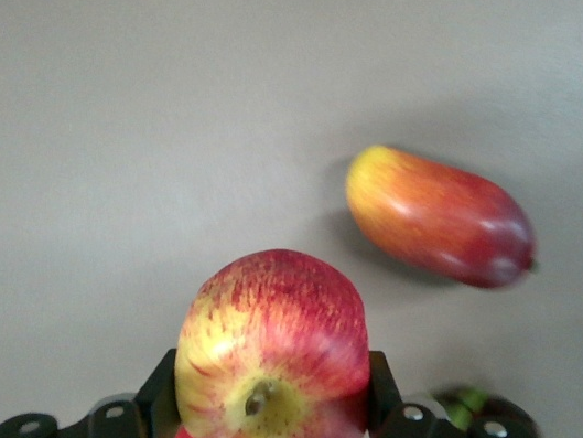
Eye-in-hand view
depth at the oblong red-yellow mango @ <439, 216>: 23.4cm
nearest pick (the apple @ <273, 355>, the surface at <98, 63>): the apple @ <273, 355>
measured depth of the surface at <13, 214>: 32.1cm
